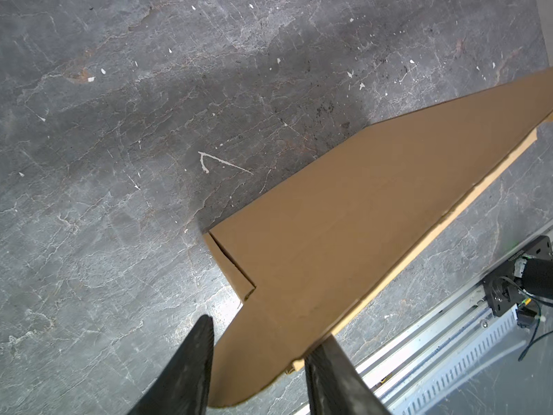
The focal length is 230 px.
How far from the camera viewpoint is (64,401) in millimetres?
224

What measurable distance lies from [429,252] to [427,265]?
0.019 m

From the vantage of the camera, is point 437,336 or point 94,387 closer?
point 94,387

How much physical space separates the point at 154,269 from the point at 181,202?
2.97 inches

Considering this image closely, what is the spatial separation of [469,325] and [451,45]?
1.509 feet

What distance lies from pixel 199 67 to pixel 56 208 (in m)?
0.205

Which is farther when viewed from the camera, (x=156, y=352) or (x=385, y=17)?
(x=385, y=17)

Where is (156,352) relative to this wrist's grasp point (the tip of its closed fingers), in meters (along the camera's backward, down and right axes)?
(-0.158, 0.103, -0.125)

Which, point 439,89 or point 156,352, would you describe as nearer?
point 156,352

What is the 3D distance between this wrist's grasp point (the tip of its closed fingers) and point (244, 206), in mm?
200

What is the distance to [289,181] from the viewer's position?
297mm

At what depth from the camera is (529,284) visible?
465mm

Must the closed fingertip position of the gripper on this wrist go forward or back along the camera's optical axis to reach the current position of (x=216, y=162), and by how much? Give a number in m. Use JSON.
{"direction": "forward", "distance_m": 0.176}

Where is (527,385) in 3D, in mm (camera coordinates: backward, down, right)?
(-508, 323, 484)

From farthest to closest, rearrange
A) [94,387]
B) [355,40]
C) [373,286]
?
[355,40]
[94,387]
[373,286]

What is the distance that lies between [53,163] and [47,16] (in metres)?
0.137

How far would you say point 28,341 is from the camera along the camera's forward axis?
0.211m

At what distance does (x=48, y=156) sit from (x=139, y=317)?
180 mm

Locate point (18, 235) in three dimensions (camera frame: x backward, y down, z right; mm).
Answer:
(-205, 25, -247)

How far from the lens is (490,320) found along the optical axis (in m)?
0.465

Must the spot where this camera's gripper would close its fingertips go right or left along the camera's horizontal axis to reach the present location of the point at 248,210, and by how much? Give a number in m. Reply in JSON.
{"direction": "left", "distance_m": 0.025}

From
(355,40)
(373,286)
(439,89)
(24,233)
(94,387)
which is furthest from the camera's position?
(439,89)

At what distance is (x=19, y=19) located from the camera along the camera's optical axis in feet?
0.648

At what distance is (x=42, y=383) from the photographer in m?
0.217

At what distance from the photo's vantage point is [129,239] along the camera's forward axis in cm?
24.0

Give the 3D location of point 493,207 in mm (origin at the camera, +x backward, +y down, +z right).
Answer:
(-467, -1, 403)

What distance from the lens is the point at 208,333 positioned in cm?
8.9
